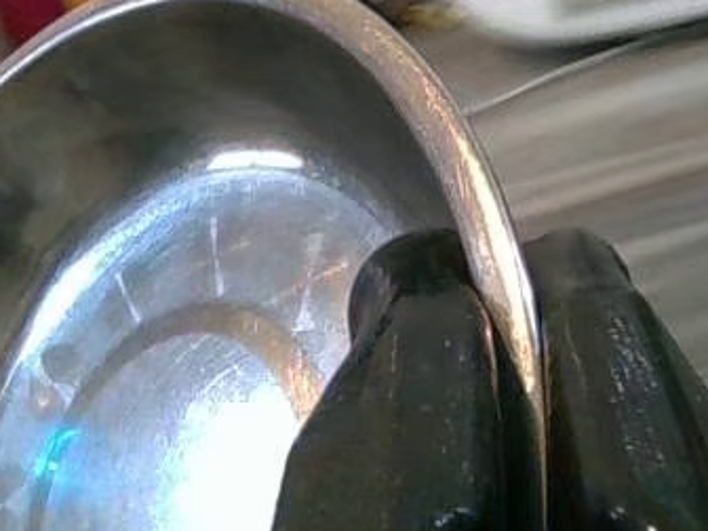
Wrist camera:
Query: Which of these two is further from the camera: the surface at (441, 315), the plate at (131, 426)?
Result: The plate at (131, 426) is further away.
Query: Which of these two is further from the camera: the surface at (650, 22), the surface at (156, 253)?
Result: The surface at (650, 22) is further away.
Query: Which of these two is further from the camera: the surface at (317, 270), the surface at (685, 91)?
Result: The surface at (685, 91) is further away.
Query: Which of these two is further from the camera: the surface at (182, 386), the surface at (536, 329)?
Result: The surface at (182, 386) is further away.
